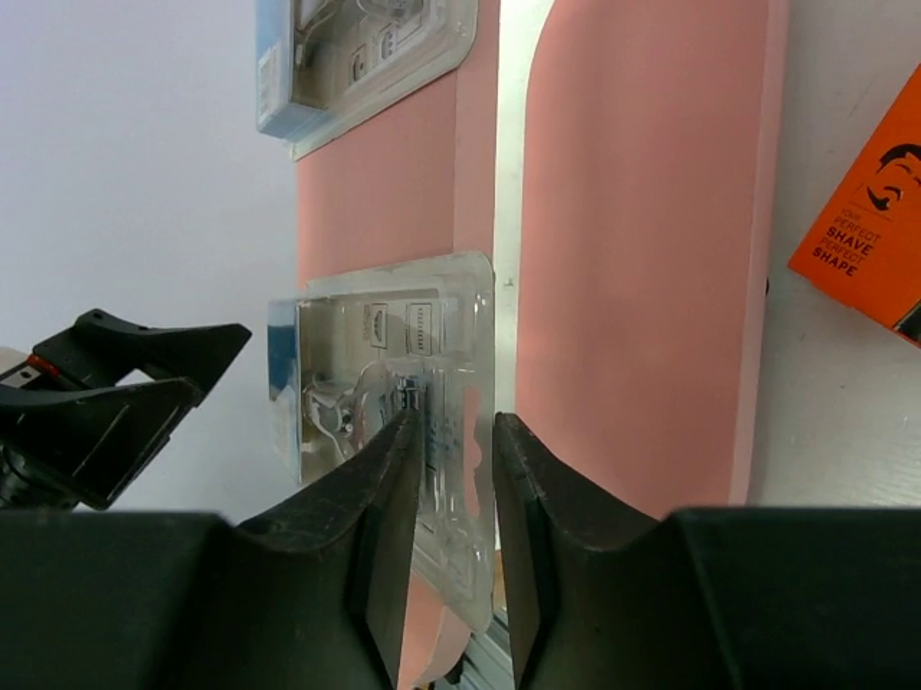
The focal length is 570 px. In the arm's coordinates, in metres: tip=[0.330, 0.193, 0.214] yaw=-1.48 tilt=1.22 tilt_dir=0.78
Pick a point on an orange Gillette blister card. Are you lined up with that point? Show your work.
Orange Gillette blister card: at (858, 252)
Where the gripper would land, going straight down: (849, 373)
Error right in the image ≈ 0.012 m
Error up in the image ≈ 0.052 m
Image right, in the arm's axes = (cos(yaw), sin(yaw)) = (cos(-1.48), sin(-1.48)) = (0.091, -0.996)
Image up, in the arm's axes = (-sin(yaw), cos(yaw)) = (0.996, 0.091)
Move = error right * image right + error up * image up = 0.012 * (0.091, -0.996) + 0.052 * (0.996, 0.091) = (0.053, -0.007) m
Goal = tip + move = (0.330, 0.193) + (0.053, -0.007) = (0.383, 0.186) m
Length of the move = sqrt(0.053^2 + (-0.007)^2) = 0.053 m
Lined up (within 0.02 m)? 0.053 >= 0.02, so no
